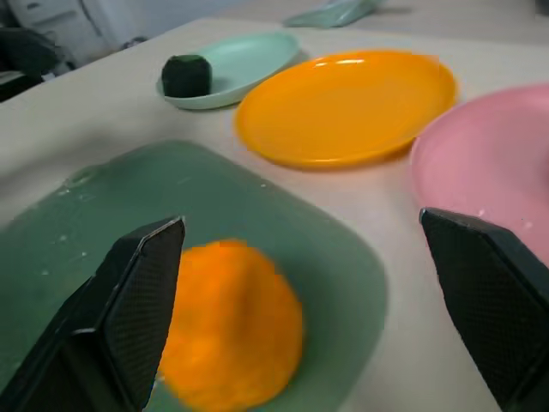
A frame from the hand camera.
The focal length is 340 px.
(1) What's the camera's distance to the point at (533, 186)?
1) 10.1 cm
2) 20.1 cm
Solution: 2) 20.1 cm
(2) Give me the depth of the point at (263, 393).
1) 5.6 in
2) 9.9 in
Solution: 1) 5.6 in
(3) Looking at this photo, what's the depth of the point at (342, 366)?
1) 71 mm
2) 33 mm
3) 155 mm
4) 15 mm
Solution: 3) 155 mm
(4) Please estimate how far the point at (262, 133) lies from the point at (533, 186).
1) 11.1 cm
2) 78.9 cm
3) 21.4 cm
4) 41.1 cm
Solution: 3) 21.4 cm
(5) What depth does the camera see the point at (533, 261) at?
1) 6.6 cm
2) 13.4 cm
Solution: 1) 6.6 cm
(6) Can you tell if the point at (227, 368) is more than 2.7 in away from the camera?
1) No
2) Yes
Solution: 2) Yes
